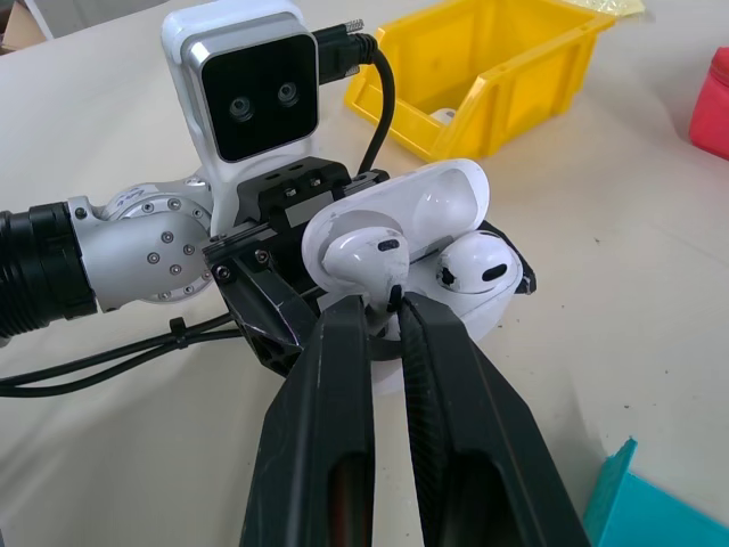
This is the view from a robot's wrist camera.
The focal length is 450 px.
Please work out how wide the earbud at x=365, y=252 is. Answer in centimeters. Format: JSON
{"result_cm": 2.0}
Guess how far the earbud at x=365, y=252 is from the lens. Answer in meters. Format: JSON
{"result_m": 0.109}
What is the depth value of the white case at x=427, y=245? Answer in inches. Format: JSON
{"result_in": 5.0}
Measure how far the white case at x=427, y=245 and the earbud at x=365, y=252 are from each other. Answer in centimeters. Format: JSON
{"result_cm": 2.5}
